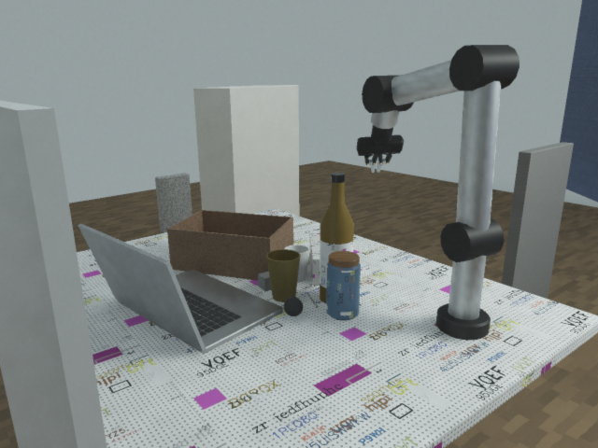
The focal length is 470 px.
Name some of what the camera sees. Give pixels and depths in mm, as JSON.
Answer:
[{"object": "ball", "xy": [292, 306], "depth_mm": 1023}, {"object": "cup", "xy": [283, 273], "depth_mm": 1079}, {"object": "laptop", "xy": [165, 301], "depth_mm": 883}, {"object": "jar", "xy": [343, 285], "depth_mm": 1000}]

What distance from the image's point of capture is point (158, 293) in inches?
35.00

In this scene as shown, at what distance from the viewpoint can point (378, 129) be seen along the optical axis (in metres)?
1.072

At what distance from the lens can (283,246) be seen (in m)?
1.297

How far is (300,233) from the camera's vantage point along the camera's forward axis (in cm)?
159.6

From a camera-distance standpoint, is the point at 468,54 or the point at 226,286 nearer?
the point at 468,54

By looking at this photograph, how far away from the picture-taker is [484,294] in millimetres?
1158

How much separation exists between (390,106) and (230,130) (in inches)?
56.86

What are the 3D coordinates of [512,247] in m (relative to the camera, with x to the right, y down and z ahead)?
(0.913, 0.103, 2.104)

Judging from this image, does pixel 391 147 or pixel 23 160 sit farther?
pixel 391 147

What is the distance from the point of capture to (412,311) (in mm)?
1074

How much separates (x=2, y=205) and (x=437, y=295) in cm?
96.7

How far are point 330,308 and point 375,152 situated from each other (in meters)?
0.381

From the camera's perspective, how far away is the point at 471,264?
93.2cm

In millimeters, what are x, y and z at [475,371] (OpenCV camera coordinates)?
(311, 261, 863)

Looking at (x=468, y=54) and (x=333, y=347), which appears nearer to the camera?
(x=468, y=54)

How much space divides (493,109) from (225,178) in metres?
1.758

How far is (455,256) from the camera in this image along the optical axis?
93.3 cm
